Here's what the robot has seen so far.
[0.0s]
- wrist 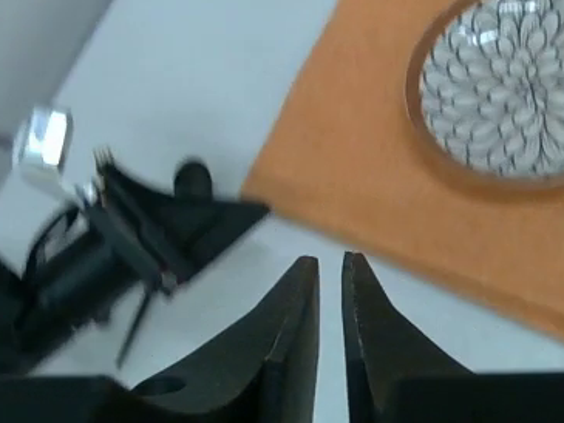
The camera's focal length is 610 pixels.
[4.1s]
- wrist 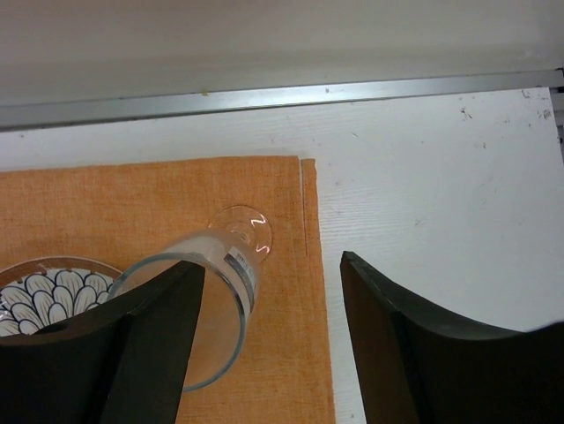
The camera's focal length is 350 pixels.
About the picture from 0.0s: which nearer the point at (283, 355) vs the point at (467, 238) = the point at (283, 355)
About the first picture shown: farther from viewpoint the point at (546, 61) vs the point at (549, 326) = the point at (546, 61)
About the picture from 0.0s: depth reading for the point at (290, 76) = 61.7 centimeters
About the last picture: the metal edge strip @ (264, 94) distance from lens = 37.2 centimeters
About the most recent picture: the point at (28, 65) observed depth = 31.3 centimeters
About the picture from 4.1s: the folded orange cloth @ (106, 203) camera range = 33.0 centimeters
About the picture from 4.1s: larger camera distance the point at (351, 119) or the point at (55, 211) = the point at (351, 119)
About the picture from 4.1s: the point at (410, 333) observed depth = 7.0 centimeters
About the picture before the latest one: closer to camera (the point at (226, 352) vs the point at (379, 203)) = the point at (226, 352)
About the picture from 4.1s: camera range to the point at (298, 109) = 37.3 centimeters
